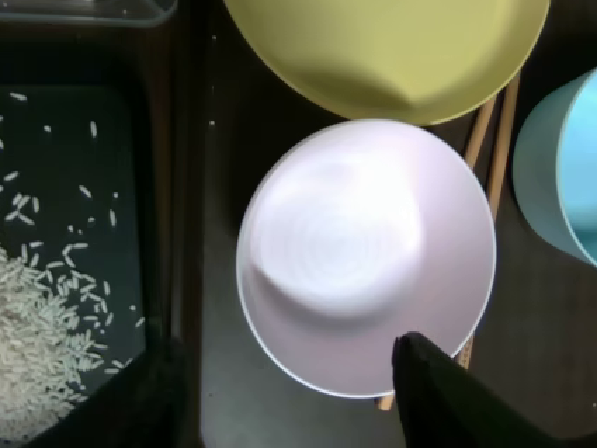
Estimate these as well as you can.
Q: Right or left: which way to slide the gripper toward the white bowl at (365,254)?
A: Right.
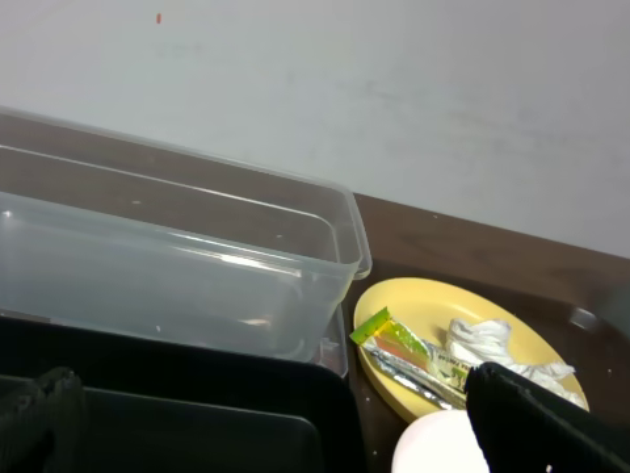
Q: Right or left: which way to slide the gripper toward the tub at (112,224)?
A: Left.
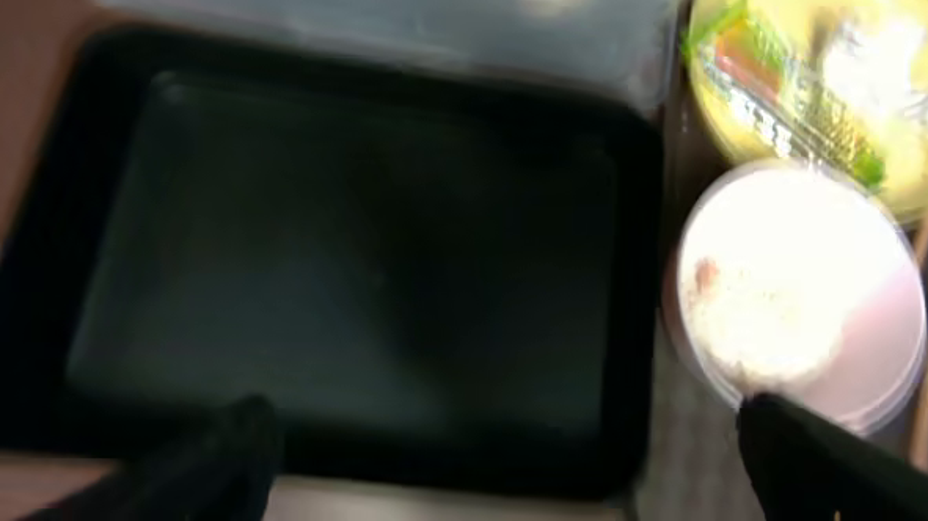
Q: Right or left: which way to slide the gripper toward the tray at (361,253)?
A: Left.
